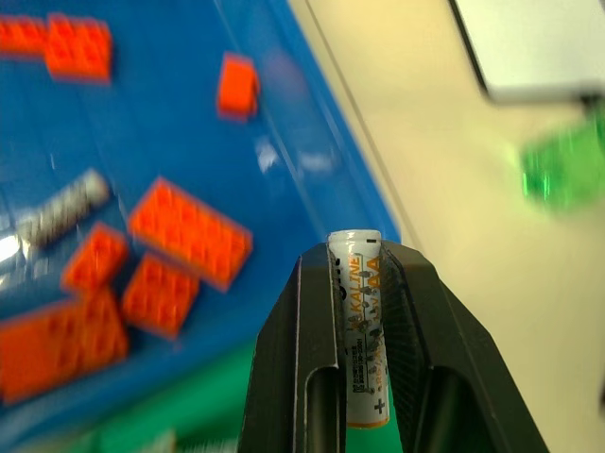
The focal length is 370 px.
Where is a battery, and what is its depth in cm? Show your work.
Location: (359, 330)
Edge pixels: (354, 231), (364, 428)
Size in pixels = √((364 - 354)² + (428 - 231)²) = 197 px
Real size ≈ 4.7 cm
Distance = focal length · real size / size in pixels = 370 · 4.7 / 197 = 8.8 cm
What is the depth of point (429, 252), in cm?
24.3
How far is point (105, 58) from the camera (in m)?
0.219
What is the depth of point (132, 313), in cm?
18.2
